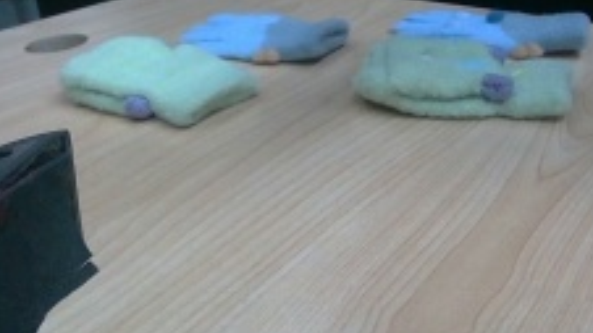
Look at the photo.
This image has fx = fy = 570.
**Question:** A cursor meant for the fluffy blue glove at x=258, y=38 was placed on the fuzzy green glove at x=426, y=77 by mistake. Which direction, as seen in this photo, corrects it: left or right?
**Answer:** left

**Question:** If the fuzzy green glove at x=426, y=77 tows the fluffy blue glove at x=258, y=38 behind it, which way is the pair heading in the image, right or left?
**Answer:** right

